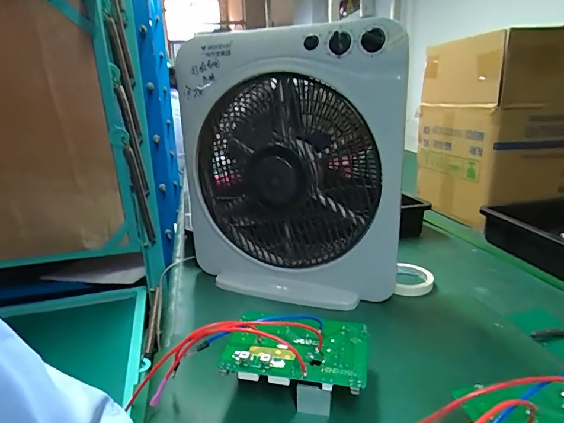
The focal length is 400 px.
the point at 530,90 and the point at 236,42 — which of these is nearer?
the point at 236,42

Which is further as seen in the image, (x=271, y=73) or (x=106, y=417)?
(x=271, y=73)

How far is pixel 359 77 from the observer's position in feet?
1.744

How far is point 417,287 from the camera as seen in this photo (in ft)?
2.191

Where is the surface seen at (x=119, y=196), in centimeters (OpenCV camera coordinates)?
(-33.7, -3.0, 81.9)

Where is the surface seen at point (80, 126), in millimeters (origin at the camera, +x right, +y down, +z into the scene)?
(-375, -158, 734)

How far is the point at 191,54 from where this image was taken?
0.610 m

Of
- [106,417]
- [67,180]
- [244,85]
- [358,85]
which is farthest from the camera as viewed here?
[67,180]

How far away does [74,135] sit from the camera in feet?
2.420

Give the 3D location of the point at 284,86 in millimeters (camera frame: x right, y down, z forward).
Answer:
(4, -181, 573)

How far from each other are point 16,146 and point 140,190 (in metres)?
0.235

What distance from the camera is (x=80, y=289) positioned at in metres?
0.924

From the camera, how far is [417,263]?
29.86 inches

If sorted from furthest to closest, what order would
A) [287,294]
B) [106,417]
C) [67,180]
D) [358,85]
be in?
1. [67,180]
2. [287,294]
3. [358,85]
4. [106,417]

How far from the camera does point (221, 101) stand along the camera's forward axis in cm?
62.5

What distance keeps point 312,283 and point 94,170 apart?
0.476 metres

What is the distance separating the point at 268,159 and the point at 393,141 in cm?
19.3

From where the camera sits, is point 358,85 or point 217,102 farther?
point 217,102

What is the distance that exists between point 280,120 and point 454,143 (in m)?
0.557

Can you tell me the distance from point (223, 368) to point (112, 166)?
1.717ft

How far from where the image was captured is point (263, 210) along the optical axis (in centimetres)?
65.7

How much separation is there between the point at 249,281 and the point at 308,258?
117mm

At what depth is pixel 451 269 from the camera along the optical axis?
73.8 centimetres
